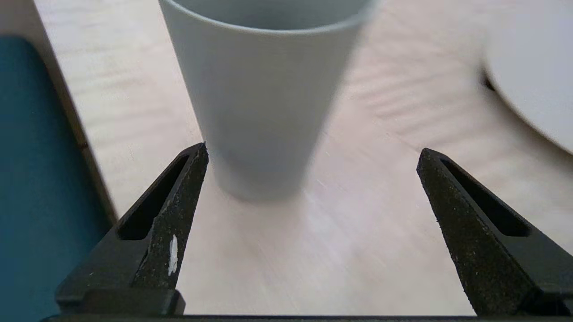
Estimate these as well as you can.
The depth of the point at (28, 258) is 39.7 cm.
From where the picture was taken, the point at (493, 184) is about 19.6 cm away.
Measured point to point, the point at (276, 129) and the point at (493, 184) are 16.5 cm apart.
Depth-wise, the point at (500, 108) exceeds the point at (129, 122) by 4.4 cm.
The point at (244, 284) is at a depth of 14.6 cm.
